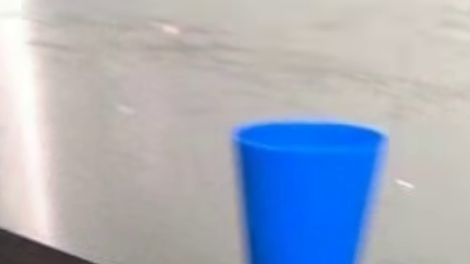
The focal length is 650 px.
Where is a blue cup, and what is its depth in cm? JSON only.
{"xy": [308, 171], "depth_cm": 24.7}
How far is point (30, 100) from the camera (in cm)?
105.0
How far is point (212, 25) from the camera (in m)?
0.767
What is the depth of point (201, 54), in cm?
79.0
